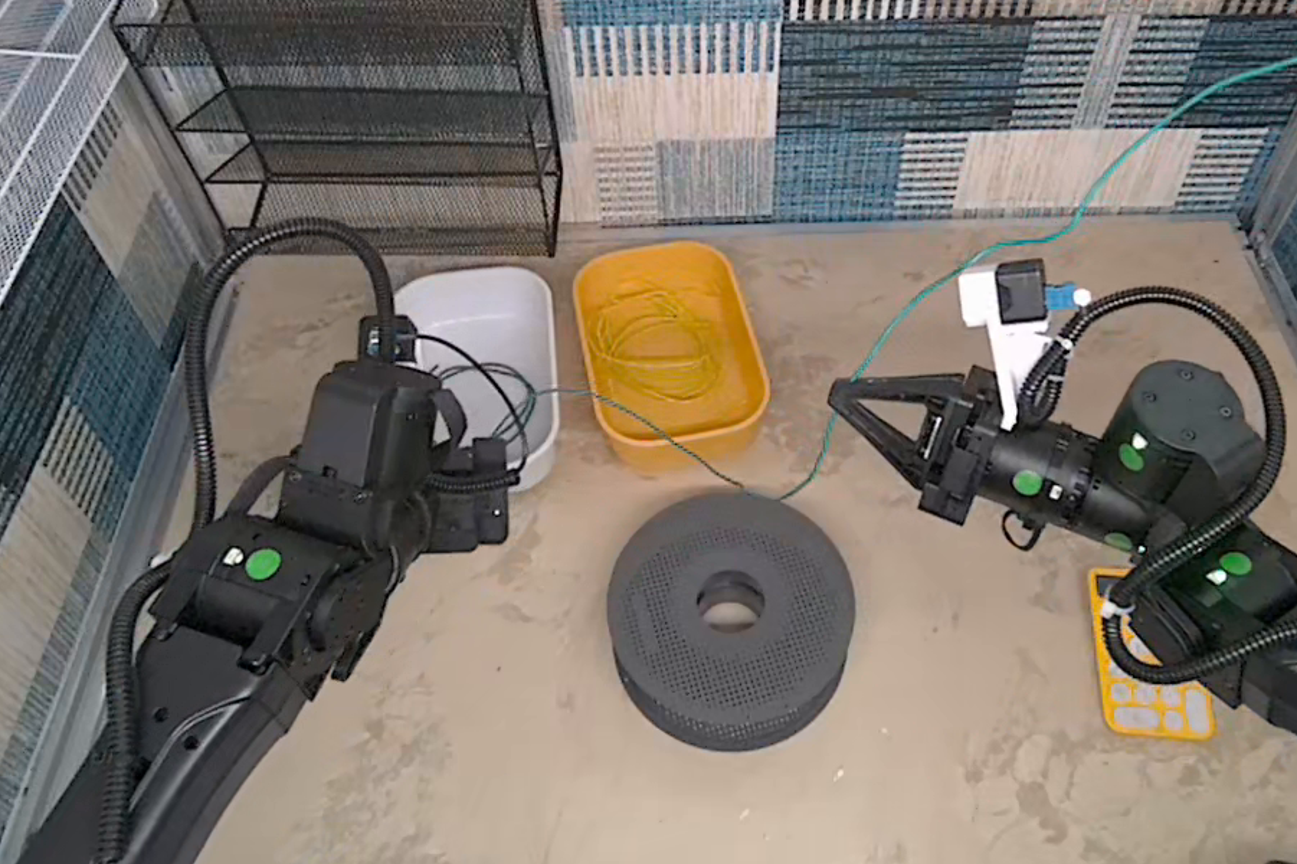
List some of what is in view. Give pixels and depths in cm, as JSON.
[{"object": "black wire shelf rack", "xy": [350, 92], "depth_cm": 113.0}]
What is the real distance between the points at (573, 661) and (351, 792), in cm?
19.5
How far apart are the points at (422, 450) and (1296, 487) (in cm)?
84.6
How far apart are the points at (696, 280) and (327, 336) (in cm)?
39.3
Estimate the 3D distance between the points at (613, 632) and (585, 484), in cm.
20.4
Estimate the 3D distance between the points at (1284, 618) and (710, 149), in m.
0.79
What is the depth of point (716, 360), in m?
1.10
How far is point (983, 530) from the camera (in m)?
1.00
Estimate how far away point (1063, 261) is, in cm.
121.9
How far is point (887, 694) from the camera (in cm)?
89.9
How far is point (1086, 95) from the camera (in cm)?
116.1
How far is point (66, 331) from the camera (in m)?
0.98
